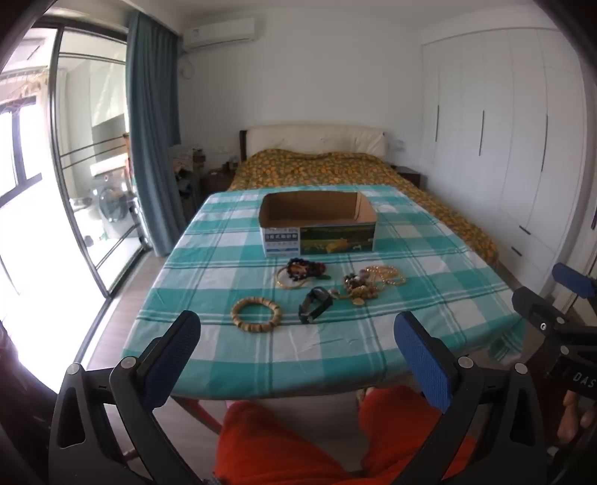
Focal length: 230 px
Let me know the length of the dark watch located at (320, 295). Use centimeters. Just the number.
6.9
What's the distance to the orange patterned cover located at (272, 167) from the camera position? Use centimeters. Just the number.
223.7
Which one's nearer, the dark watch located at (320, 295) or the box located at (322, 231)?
dark watch
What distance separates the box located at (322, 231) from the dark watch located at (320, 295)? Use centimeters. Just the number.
17.5
